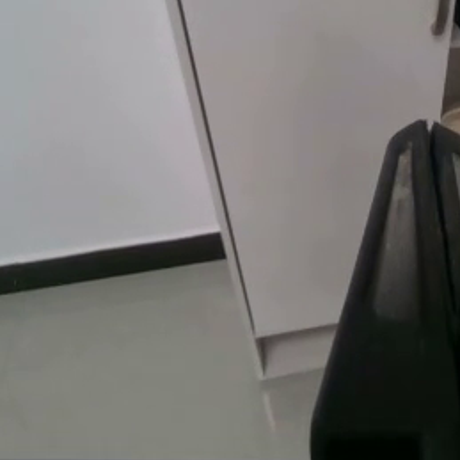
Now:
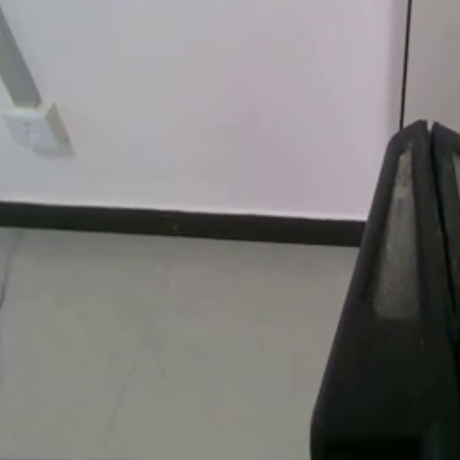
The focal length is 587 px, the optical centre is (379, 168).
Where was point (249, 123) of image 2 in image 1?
[69, 156]
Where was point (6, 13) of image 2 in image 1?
out of view
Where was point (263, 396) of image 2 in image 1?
[142, 435]
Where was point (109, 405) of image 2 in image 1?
out of view
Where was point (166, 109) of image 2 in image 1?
out of view
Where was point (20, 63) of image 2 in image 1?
out of view
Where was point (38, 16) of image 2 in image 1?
out of view
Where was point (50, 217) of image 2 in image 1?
out of view
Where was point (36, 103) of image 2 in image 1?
out of view
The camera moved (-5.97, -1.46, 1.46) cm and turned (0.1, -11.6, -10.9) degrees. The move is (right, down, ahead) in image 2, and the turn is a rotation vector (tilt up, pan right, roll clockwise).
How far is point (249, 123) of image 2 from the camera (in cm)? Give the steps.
Match in image 1: (69, 156)
Lens distortion: small
Corrected for the turn = (69, 156) rotated by (-0.1, 11.6, 10.9) degrees = (214, 115)
Shift in x = 214 - 249 = -35 px
Pixels from centre = 214 - 379 = -165 px
Depth = (focal length * move right - pixels from centre * move ahead) / shift = (587 * (-5.97) - (-165) * 1.46) / (-35) = (-3504.39 - (-240.9)) / (-35) = -3263.49 / (-35) = 93.2 cm
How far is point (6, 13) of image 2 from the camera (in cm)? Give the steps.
Match in image 1: out of view, so can't triangulate
Depth ~ 80.3 cm
